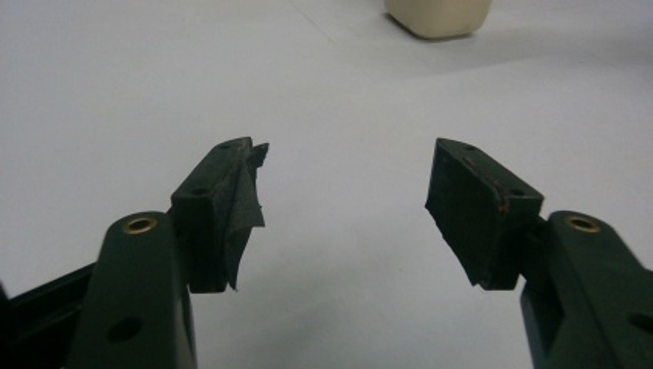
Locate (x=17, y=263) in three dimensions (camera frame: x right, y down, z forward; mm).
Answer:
(-123, 31, 133)

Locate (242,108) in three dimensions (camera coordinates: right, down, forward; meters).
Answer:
(-0.054, -0.049, 0.215)

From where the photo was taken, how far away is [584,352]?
53 millimetres

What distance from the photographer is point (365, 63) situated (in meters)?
0.271

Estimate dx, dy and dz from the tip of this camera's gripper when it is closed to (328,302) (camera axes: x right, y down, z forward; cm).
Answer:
(-0.4, 5.2, 2.8)

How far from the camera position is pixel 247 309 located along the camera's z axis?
130mm

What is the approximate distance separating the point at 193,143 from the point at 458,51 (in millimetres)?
247

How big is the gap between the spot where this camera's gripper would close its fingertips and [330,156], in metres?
0.086

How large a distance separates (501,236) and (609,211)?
0.160 meters

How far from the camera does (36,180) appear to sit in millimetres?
160

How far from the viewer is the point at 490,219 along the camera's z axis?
0.080m

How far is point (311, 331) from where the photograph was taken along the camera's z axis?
0.127 metres

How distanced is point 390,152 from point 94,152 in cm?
16.3

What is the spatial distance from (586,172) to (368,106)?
14.3 cm

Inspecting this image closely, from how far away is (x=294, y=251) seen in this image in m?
0.149

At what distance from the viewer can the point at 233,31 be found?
28.5 cm

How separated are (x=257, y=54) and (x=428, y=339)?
0.757ft

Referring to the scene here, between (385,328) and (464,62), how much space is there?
0.815ft

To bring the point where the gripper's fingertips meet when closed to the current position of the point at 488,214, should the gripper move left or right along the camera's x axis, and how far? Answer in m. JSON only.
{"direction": "right", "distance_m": 0.035}

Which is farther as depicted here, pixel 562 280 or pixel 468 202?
pixel 468 202

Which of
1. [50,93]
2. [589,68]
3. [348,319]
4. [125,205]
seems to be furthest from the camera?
[589,68]

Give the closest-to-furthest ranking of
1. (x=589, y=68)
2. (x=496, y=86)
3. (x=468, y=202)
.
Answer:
(x=468, y=202), (x=496, y=86), (x=589, y=68)

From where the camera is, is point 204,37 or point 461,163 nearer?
point 461,163

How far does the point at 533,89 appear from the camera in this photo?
270 mm

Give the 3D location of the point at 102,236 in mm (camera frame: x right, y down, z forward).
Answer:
(-98, 22, 144)

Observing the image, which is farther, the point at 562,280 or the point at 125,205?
the point at 125,205

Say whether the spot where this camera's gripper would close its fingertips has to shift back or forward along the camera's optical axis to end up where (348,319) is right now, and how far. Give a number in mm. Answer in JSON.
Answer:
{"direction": "forward", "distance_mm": 24}
